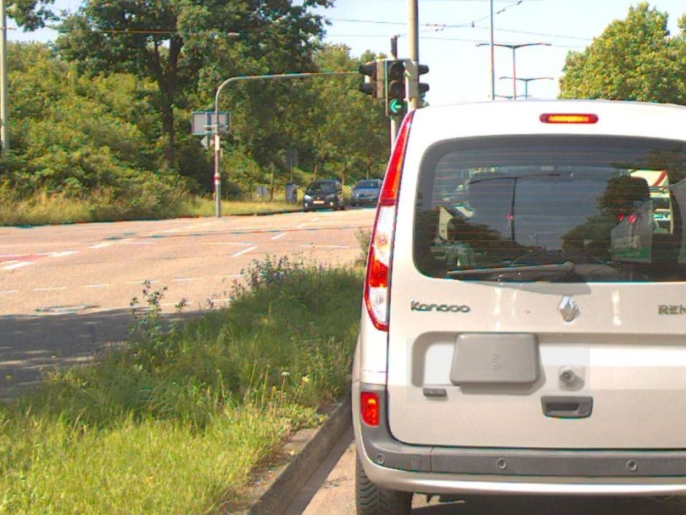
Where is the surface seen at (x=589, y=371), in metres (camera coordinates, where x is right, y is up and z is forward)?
(0.94, -0.42, 5.21)

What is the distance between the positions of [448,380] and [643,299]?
2.66 ft

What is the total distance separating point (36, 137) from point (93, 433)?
1881 inches

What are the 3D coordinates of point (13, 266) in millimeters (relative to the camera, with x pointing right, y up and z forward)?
(-6220, -144, 27309)

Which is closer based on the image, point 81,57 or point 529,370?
point 529,370

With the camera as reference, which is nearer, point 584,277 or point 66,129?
point 584,277

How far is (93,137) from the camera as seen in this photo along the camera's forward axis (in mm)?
59467

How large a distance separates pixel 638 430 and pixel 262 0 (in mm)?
70894

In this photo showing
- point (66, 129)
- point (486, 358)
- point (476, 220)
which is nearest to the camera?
point (486, 358)

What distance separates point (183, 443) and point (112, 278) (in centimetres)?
1747

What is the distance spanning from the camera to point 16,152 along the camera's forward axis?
2088 inches

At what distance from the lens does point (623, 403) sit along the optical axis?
5.21m

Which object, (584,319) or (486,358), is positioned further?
(486,358)

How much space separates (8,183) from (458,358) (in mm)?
44494

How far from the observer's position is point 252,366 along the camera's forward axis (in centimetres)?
850

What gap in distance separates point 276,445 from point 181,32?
6215cm

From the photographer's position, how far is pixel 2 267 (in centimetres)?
2747

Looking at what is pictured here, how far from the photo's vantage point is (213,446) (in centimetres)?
652

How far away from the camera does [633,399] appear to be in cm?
521

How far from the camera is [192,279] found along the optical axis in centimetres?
2204

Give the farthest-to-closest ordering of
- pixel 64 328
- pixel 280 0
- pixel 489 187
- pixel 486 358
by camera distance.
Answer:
1. pixel 280 0
2. pixel 64 328
3. pixel 489 187
4. pixel 486 358

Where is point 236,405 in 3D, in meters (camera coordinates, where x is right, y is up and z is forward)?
(-0.55, -0.74, 7.39)

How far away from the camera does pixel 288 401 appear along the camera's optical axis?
8.18 m
